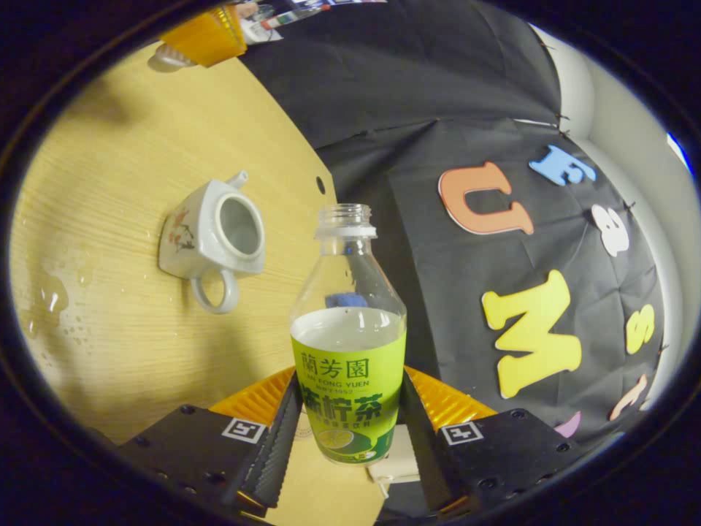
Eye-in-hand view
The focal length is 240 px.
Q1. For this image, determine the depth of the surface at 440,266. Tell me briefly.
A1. Close to 630 millimetres.

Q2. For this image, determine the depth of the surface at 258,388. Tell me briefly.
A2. Close to 98 millimetres.

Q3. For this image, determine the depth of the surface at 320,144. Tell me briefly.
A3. Close to 677 millimetres.

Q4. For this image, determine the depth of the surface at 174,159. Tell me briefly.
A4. Close to 147 millimetres.

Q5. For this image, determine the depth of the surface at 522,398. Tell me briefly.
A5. Close to 424 millimetres.

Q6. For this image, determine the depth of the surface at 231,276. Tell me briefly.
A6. Close to 123 millimetres.

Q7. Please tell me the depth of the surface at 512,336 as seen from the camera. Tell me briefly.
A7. 519 millimetres.

